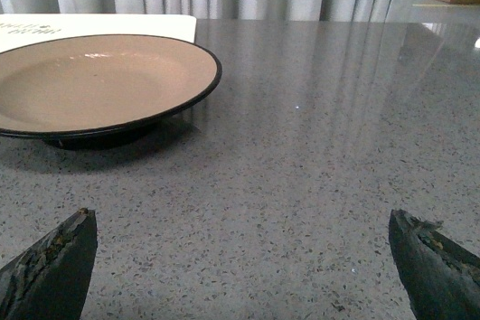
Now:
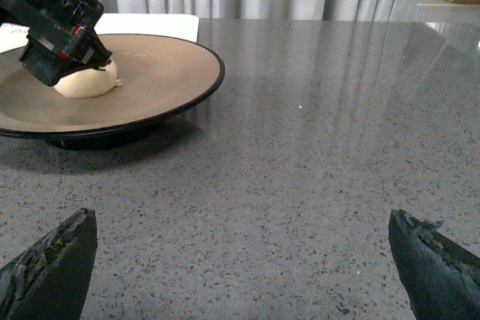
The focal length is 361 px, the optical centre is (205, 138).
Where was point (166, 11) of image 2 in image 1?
[164, 12]
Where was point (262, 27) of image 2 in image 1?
[260, 28]
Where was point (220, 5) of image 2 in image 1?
[217, 6]
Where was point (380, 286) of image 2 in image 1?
[374, 283]
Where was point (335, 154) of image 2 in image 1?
[331, 153]
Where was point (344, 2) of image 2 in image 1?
[341, 2]
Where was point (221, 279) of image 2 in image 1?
[218, 277]
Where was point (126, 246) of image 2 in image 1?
[123, 245]
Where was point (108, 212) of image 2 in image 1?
[106, 212]
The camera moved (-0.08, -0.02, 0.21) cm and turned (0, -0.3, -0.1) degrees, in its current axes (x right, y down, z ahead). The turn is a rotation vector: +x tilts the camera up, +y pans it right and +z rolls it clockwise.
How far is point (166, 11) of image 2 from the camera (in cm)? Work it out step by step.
Match in image 1: (164, 12)
Lens distortion: small
Corrected for the turn = (164, 12) rotated by (0, 0.3, 0.1) degrees = (166, 12)
Disparity in y = 12 - 11 = 1 px, too small to triangulate
Estimated depth ≈ 70.6 cm
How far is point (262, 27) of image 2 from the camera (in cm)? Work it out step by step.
Match in image 1: (260, 28)
Lens distortion: small
Corrected for the turn = (260, 28) rotated by (0, 0.3, 0.1) degrees = (262, 28)
Disparity in y = 28 - 27 = 1 px, too small to triangulate
Estimated depth ≈ 65.0 cm
